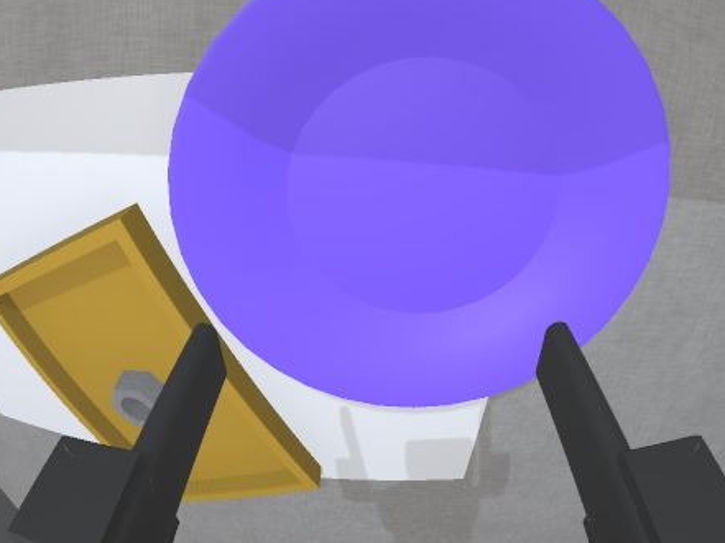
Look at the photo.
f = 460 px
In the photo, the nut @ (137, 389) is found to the left of the gripper.
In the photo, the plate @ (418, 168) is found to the right of the gripper.
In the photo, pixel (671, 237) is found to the right of the gripper.
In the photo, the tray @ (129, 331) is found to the left of the gripper.
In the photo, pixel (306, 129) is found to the left of the gripper.
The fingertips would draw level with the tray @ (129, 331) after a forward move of 10.1 cm.
